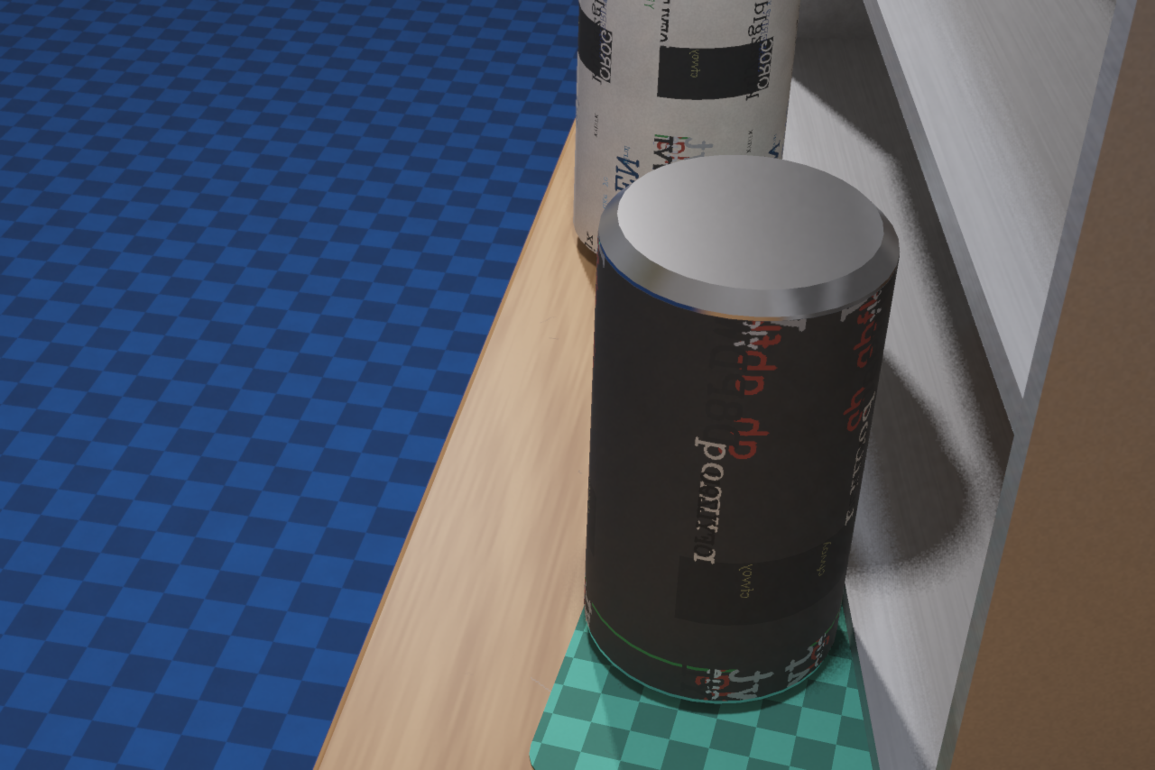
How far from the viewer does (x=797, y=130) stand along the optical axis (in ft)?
2.086

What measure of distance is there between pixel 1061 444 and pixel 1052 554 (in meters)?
0.024

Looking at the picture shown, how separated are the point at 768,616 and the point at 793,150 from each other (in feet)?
0.941

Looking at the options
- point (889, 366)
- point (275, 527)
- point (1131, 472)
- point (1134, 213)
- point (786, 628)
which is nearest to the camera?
point (1134, 213)

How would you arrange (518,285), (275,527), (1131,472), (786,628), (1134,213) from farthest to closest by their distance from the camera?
(275,527) > (518,285) > (786,628) > (1131,472) > (1134,213)

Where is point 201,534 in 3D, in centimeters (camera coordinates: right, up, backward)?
(-39.3, -15.6, -168.1)

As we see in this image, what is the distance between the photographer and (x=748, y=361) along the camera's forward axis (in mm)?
333

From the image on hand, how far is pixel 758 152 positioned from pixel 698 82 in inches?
1.49

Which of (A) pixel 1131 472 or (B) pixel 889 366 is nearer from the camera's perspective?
(A) pixel 1131 472

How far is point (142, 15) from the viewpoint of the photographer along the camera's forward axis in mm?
2740

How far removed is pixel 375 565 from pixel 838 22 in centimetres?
105.6

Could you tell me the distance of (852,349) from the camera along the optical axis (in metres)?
0.340

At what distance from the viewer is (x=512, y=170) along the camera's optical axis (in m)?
2.331

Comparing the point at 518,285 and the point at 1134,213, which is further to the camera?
the point at 518,285

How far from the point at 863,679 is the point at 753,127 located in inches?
7.91

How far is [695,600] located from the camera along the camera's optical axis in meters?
0.375

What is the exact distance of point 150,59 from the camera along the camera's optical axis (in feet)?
8.532

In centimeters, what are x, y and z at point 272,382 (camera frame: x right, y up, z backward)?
(-36.0, 0.3, -189.9)

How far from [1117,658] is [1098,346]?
0.231ft

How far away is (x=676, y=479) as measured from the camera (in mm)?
356

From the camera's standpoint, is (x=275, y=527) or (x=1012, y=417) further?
(x=275, y=527)

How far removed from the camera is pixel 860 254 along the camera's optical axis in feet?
1.114

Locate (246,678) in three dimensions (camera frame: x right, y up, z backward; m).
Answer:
(-0.312, -0.277, -1.518)
